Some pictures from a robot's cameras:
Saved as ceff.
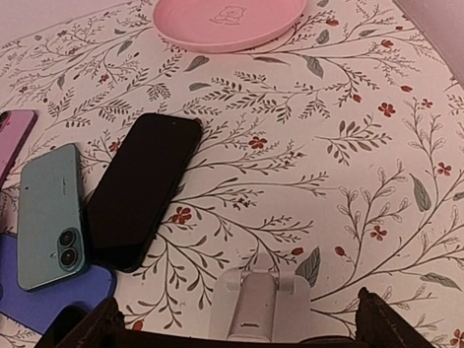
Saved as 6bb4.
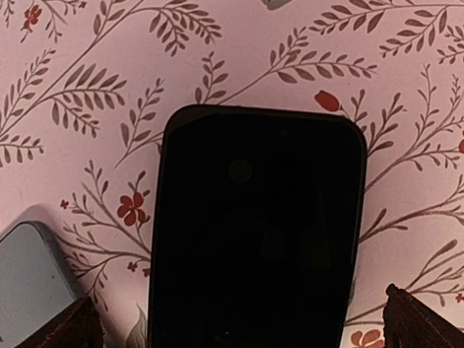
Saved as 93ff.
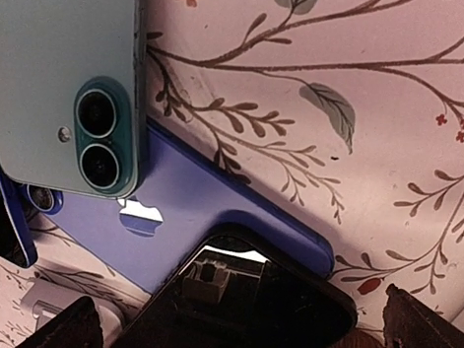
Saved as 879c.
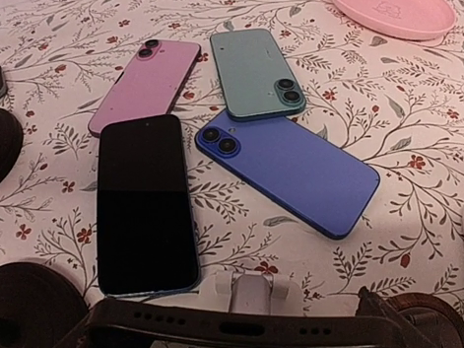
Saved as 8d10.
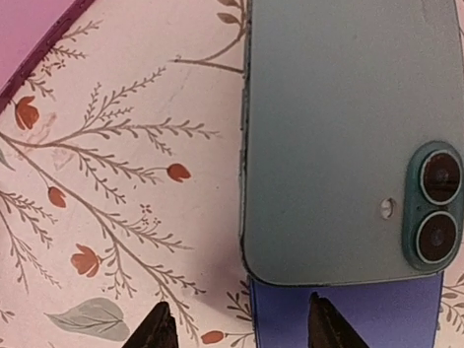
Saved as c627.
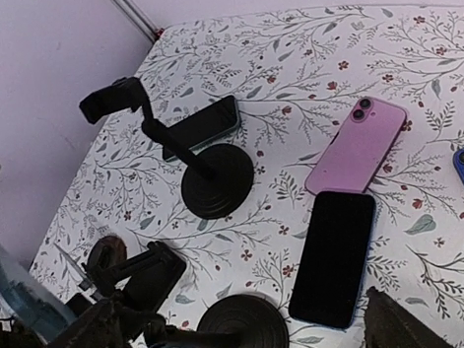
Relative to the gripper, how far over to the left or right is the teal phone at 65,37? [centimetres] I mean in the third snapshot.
6 cm to the left
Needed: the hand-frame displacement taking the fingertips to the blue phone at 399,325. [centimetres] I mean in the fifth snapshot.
6 cm to the right, 2 cm down and 0 cm forward
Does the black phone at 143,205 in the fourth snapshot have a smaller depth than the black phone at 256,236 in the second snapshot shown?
nope
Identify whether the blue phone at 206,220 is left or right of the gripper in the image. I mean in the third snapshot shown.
left
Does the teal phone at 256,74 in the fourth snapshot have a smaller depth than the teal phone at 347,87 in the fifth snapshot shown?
nope
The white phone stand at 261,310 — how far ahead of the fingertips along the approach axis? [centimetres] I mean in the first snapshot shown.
about 5 cm
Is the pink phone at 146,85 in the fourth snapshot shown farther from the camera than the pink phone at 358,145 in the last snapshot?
nope
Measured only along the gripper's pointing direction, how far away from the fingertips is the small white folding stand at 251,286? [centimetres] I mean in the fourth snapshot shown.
about 6 cm
